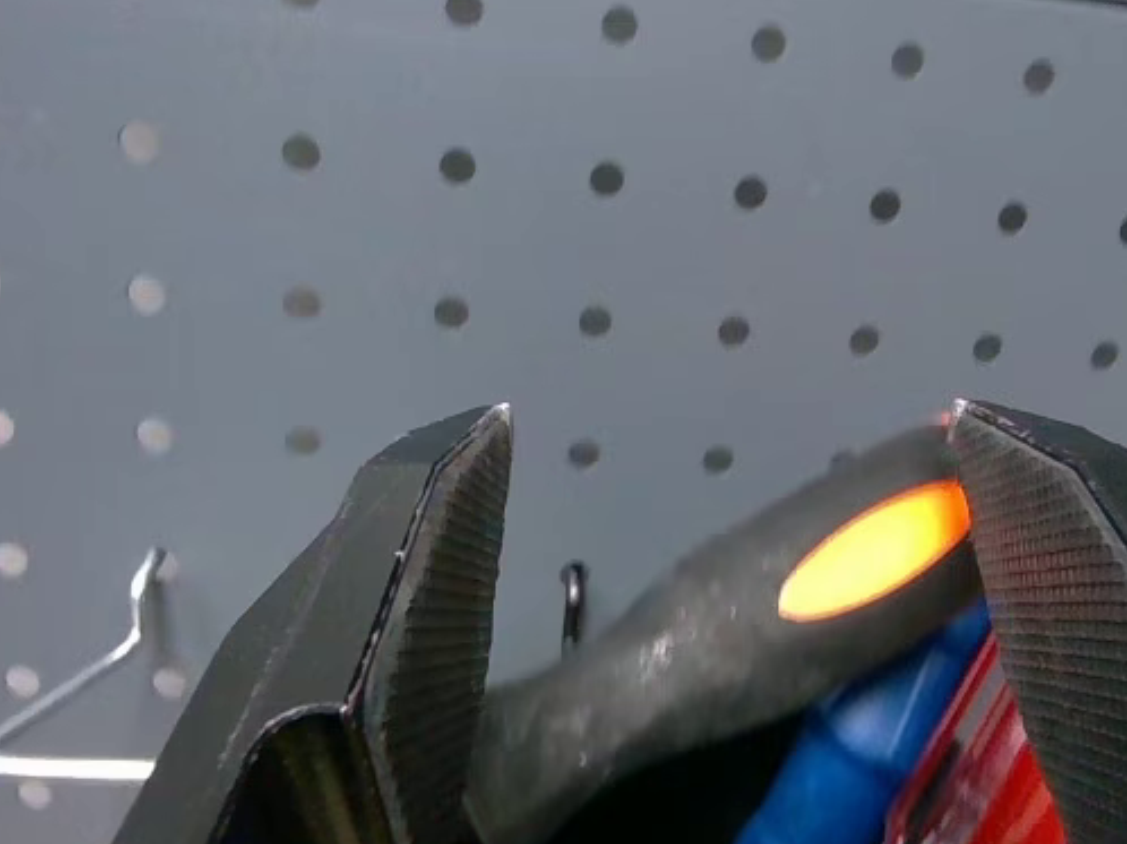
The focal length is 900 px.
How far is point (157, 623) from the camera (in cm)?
17.9
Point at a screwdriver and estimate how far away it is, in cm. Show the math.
Location: (833, 566)
Edge pixels: (675, 568), (758, 724)
Span in the image = √((758 − 675)² + (724 − 568)²) = 177 px
Physical span ≈ 2.0 cm
Distance from the camera = focal length × physical span ÷ span in the image = 900 × 2.0 ÷ 177 = 10.2 cm
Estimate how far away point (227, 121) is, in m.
0.157
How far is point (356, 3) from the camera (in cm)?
15.4
